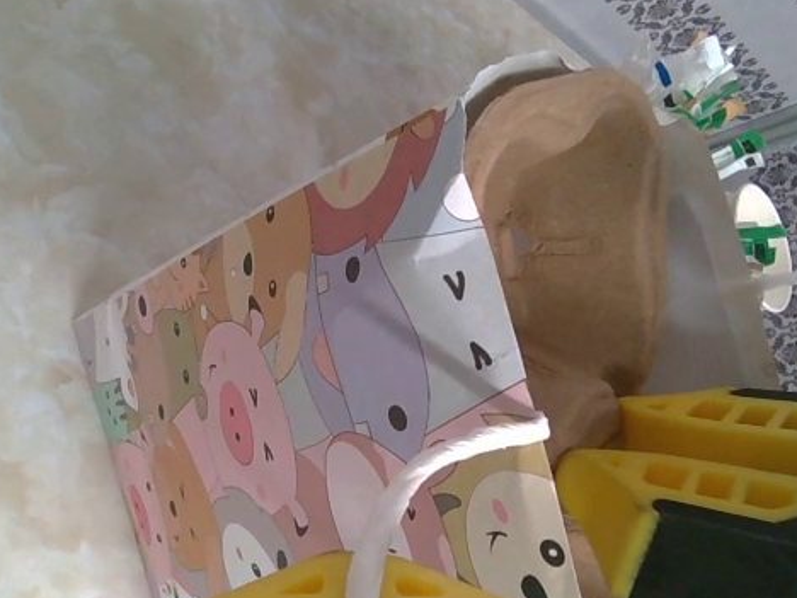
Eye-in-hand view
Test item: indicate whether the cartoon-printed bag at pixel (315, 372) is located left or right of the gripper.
Left, that's it.
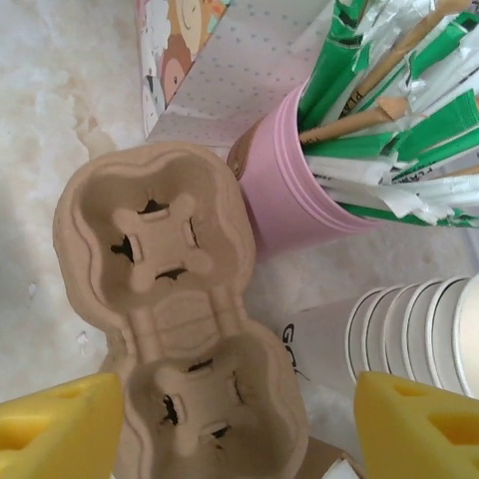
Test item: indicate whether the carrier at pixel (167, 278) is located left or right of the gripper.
Left, that's it.
